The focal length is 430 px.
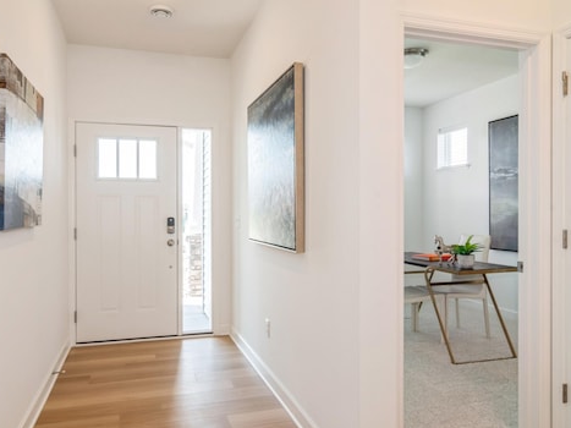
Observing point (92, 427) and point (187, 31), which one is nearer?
point (92, 427)

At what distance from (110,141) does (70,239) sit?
949 mm

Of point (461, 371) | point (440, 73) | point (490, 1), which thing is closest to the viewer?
point (490, 1)

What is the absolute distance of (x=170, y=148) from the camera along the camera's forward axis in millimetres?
4006

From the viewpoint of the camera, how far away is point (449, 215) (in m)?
5.76

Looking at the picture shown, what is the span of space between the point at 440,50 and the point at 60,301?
3944 mm

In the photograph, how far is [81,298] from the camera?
3.76 meters

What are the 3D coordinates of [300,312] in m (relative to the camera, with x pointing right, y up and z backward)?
(0.08, -0.55, -2.39)

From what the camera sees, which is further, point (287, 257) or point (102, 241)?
point (102, 241)

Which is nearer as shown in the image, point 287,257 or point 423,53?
point 287,257

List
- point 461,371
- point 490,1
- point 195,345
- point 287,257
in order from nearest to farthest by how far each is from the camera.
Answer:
point 490,1 → point 287,257 → point 461,371 → point 195,345

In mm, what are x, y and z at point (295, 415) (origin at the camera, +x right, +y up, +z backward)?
(52, -1128, -2397)

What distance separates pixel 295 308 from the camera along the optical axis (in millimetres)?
2466

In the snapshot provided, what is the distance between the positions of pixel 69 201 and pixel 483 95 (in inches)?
184

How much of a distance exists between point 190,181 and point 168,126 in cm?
165

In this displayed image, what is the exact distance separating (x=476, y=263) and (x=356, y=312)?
2.36 meters

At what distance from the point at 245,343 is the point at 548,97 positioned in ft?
8.82

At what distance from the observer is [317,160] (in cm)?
218

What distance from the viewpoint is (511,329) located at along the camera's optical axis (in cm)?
434

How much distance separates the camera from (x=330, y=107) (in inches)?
80.0

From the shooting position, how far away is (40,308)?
260 cm

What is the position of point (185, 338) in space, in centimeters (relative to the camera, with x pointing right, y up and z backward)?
(-95, -117, -399)

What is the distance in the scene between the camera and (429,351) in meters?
3.58
